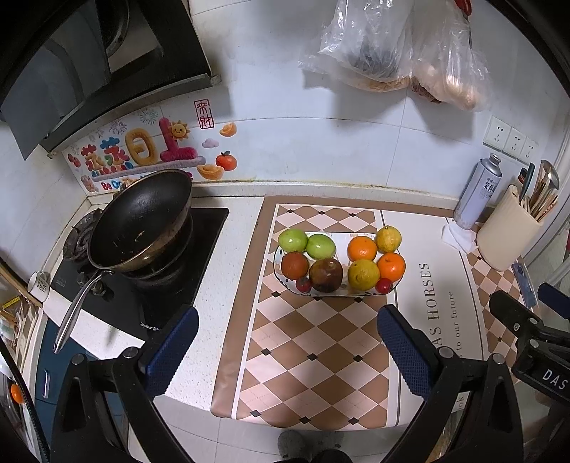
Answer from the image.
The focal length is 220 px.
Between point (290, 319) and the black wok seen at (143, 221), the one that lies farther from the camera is the black wok seen at (143, 221).
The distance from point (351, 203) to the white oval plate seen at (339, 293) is 28.1 centimeters.
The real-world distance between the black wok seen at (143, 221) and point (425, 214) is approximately 79.7 centimeters.
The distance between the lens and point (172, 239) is 39.8 centimeters.
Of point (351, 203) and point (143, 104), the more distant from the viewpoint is point (351, 203).
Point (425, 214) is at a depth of 53.9 centimeters.
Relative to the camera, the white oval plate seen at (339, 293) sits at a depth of 40.0 centimeters.
